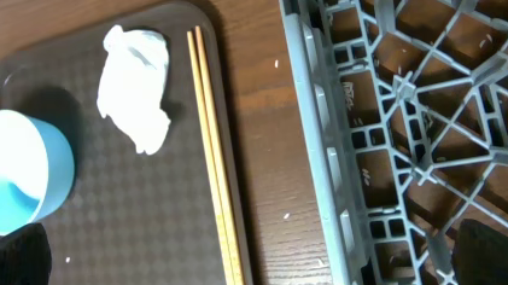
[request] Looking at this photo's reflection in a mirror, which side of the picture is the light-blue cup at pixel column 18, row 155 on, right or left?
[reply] right
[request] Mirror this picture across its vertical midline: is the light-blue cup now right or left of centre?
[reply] right
